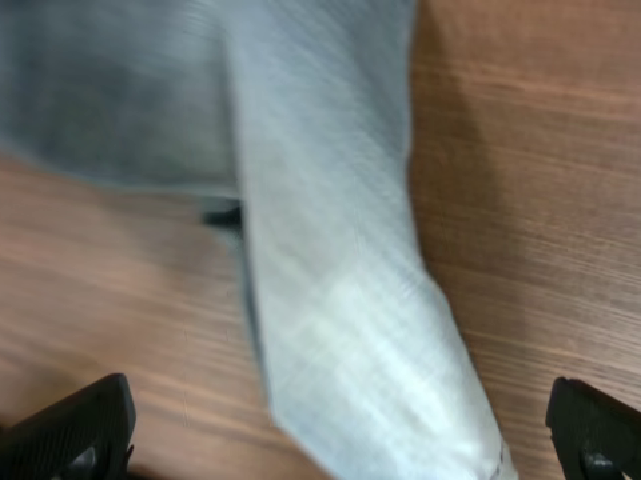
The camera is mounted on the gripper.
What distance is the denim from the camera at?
7 inches
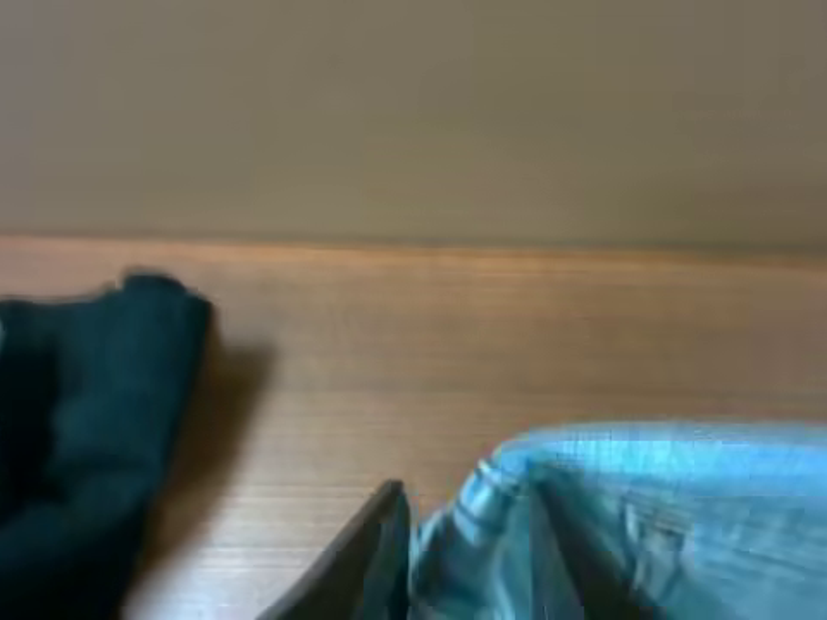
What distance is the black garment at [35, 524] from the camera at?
8 inches
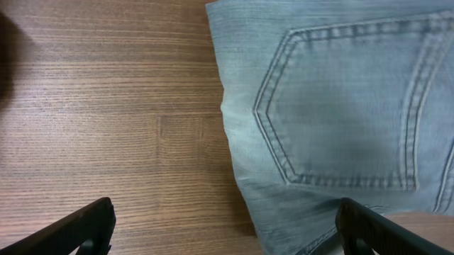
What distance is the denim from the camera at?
9 inches
